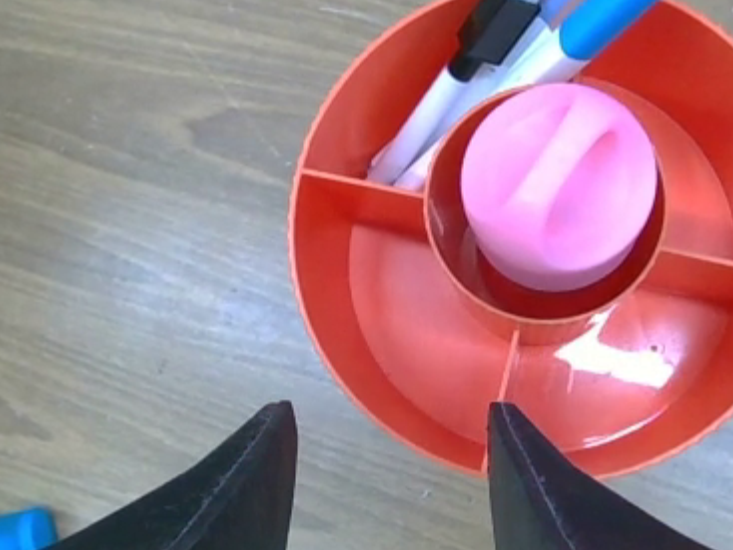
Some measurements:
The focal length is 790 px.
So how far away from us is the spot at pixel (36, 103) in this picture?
around 0.387 meters

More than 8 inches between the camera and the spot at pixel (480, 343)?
yes

